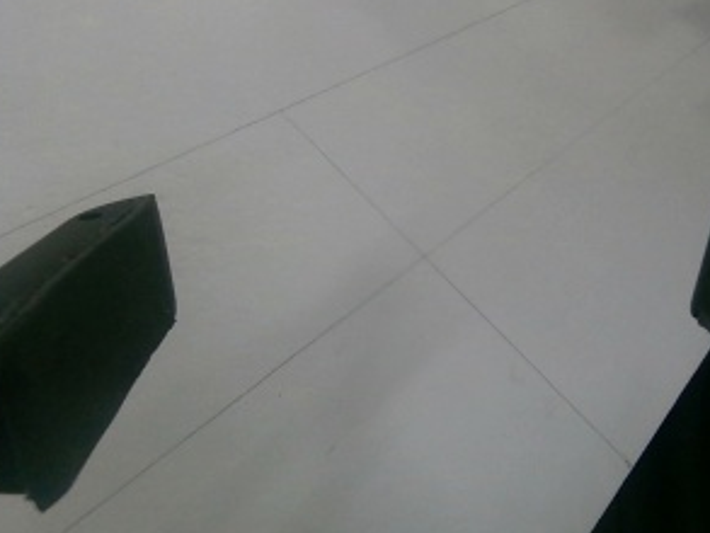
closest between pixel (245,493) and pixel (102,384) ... pixel (102,384)
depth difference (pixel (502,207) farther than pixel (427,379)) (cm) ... 4.7
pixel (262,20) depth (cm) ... 26.5
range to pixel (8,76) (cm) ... 21.9
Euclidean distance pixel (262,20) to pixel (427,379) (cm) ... 19.5
